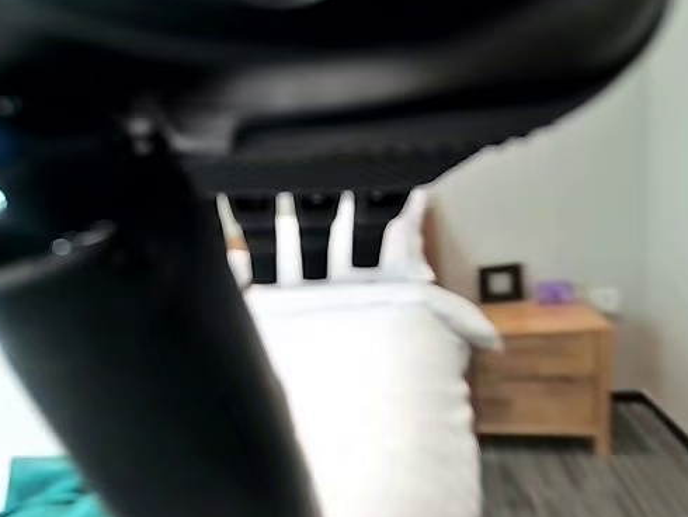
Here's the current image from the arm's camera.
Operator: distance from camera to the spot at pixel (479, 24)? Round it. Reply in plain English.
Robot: Approximately 5 cm.
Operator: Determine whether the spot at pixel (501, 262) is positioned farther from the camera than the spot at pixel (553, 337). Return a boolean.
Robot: true
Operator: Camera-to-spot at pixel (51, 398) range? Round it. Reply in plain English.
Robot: 6 cm.
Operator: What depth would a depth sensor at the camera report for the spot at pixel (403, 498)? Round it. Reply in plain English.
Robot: I'd say 38 cm.
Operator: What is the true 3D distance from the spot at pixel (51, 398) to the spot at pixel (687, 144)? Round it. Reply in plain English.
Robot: Just about 186 cm.
